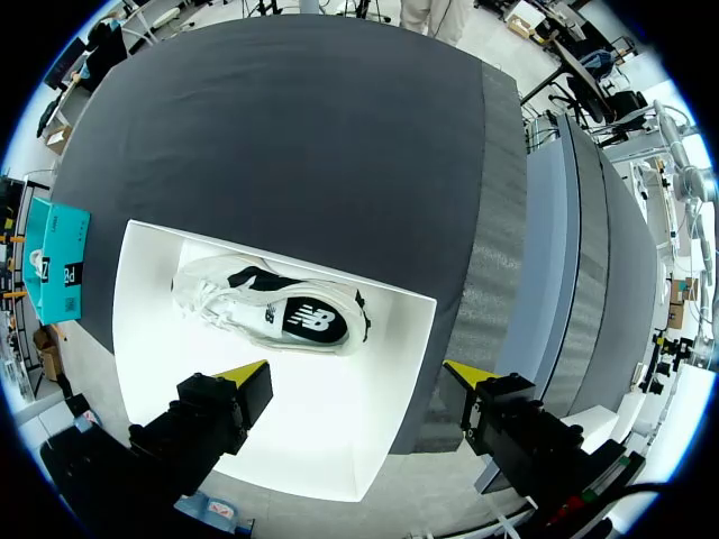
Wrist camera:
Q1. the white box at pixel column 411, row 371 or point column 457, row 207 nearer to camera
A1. white box at pixel column 411, row 371

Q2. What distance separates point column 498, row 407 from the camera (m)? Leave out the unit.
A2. 0.064

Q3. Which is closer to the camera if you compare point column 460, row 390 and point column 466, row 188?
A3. point column 460, row 390

